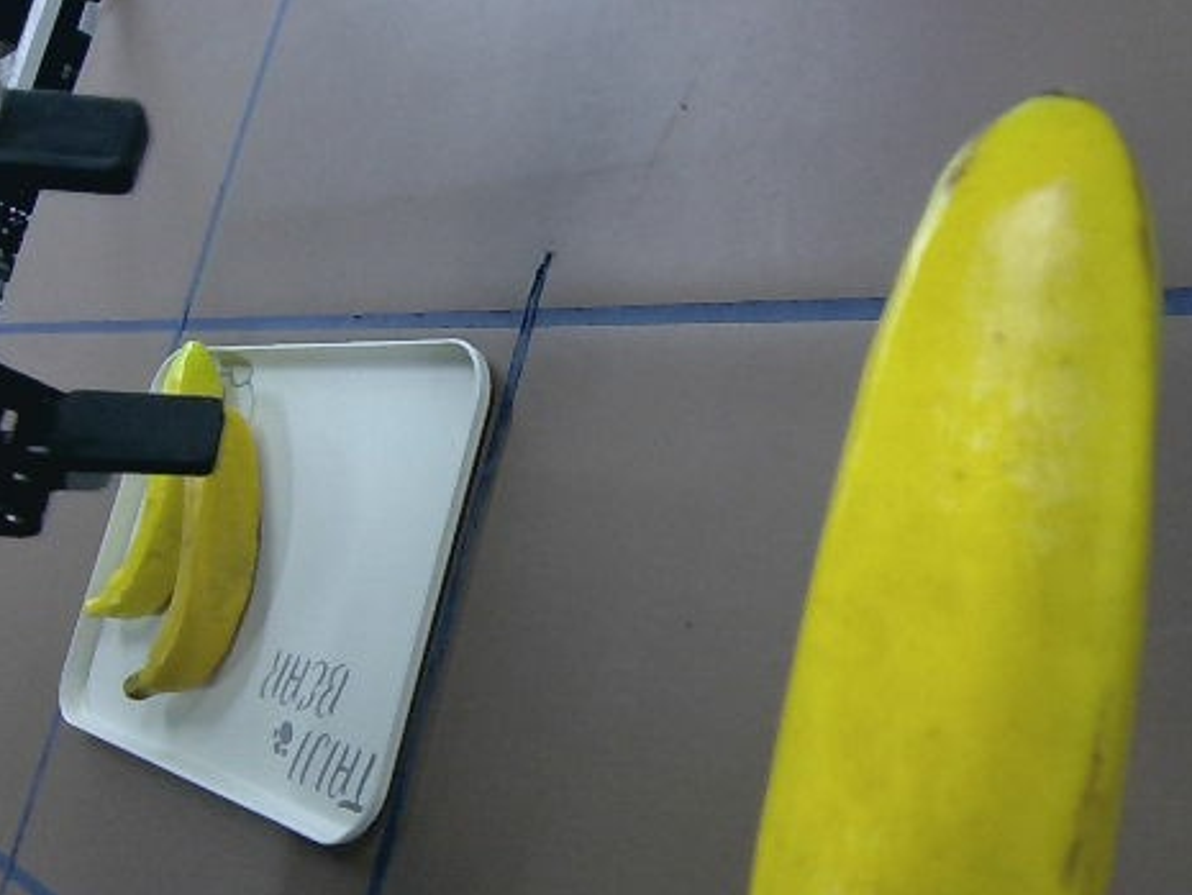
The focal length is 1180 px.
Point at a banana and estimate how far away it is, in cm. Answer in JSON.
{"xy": [942, 814], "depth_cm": 11.8}
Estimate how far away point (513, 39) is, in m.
0.705
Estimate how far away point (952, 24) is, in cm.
49.7
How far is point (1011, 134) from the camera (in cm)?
15.5
